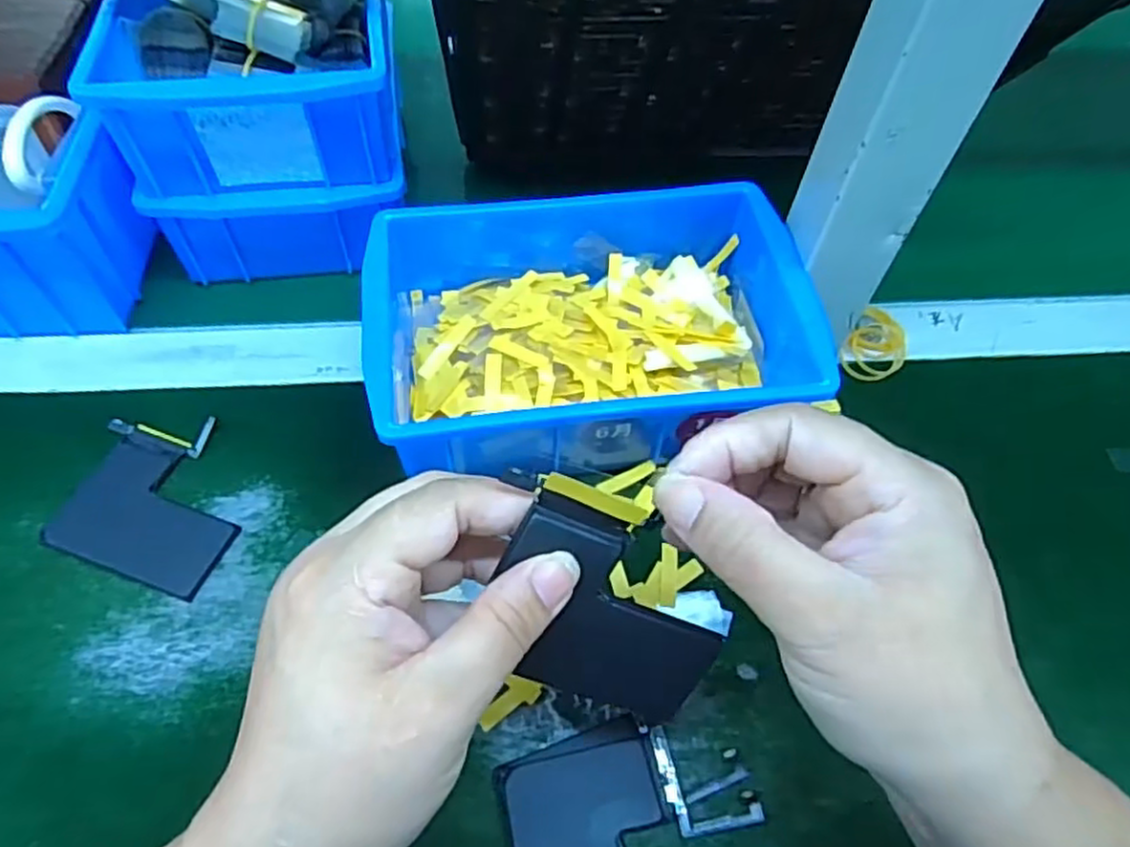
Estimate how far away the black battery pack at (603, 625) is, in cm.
21.6
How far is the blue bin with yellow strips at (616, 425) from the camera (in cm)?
35.4
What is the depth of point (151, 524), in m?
0.326
